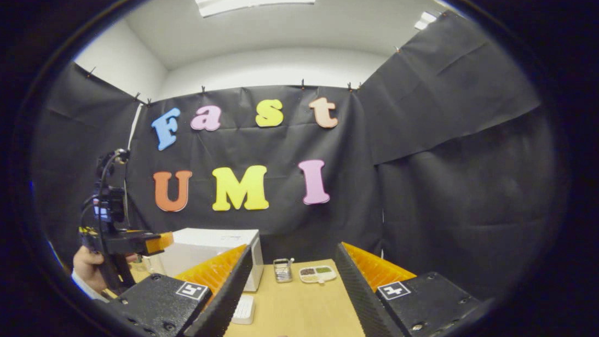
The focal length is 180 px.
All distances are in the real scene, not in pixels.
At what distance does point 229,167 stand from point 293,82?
91.3cm

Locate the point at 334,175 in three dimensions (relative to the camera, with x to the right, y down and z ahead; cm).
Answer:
(21.5, 4.8, 105.9)

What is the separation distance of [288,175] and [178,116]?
942 millimetres

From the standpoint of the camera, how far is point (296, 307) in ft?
1.325

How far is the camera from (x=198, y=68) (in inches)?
62.47

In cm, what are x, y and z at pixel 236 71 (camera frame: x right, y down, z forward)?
(-67.2, -124.4, 157.8)

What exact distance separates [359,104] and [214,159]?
1118mm

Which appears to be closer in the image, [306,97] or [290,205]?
[290,205]

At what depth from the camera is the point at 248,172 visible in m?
1.040

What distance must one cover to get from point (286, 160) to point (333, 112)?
523 millimetres

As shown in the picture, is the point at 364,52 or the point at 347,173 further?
the point at 364,52

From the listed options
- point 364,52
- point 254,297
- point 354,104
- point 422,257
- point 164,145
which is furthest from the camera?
point 364,52

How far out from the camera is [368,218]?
0.990 m

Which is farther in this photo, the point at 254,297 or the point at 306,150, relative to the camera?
the point at 306,150

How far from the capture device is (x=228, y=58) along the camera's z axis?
1638 millimetres

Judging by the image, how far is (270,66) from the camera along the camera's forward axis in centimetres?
161.9

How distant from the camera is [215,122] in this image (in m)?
1.089

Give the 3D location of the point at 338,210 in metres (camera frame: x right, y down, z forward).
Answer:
(0.242, 0.285, 1.020)

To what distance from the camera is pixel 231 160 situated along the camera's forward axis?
104.8 centimetres

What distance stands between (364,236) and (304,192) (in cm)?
50.4

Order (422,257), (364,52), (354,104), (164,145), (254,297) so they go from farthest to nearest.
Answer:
(364,52) > (354,104) > (164,145) > (422,257) > (254,297)

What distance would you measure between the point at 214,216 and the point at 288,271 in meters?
0.586

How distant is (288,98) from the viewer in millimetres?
1203
